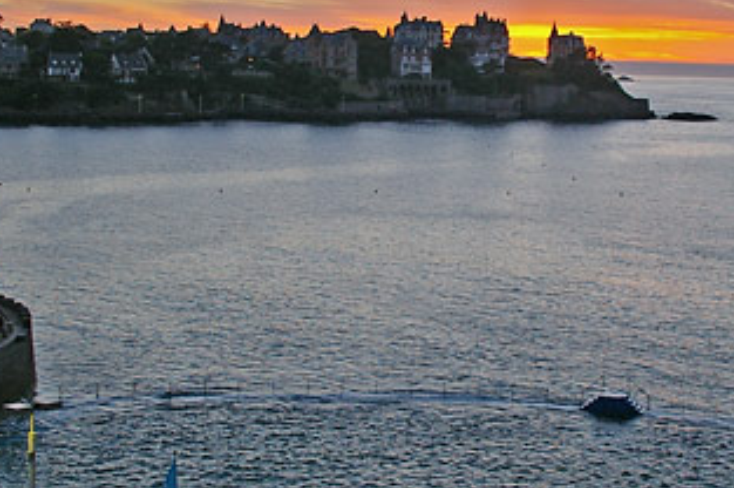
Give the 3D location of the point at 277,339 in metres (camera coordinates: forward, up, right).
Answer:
(58.86, -4.23, -3.93)

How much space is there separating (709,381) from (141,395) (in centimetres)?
2181

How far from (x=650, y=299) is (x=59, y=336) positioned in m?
30.8

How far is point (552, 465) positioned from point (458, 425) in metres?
5.04

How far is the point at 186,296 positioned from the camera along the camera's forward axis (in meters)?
69.4

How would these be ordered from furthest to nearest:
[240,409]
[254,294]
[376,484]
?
1. [254,294]
2. [240,409]
3. [376,484]

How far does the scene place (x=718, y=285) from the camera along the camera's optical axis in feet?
243

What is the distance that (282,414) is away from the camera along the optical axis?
4570 cm

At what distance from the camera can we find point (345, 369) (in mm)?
52645

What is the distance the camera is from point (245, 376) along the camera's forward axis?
5155 centimetres

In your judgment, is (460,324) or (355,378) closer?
(355,378)

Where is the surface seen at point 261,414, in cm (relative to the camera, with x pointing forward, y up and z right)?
(4565, -587, -361)

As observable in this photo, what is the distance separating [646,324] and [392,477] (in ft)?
89.0

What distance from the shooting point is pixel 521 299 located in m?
69.7

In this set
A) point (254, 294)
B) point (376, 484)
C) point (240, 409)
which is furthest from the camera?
point (254, 294)

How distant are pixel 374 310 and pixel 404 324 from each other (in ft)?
13.3

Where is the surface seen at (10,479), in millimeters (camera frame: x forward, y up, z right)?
(38713, -6814, -10262)

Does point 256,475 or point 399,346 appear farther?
point 399,346

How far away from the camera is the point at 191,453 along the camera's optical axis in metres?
41.1

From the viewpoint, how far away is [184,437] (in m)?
42.8

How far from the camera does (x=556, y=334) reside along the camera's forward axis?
60.2 meters

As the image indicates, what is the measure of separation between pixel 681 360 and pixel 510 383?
8923 millimetres

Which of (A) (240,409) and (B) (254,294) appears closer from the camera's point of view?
(A) (240,409)
